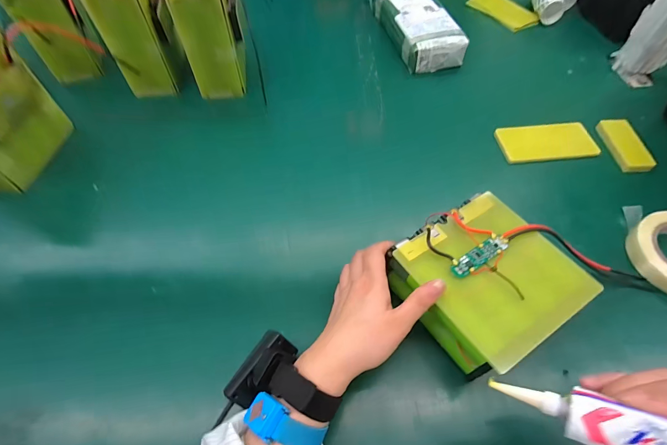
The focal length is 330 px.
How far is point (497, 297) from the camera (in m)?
0.30
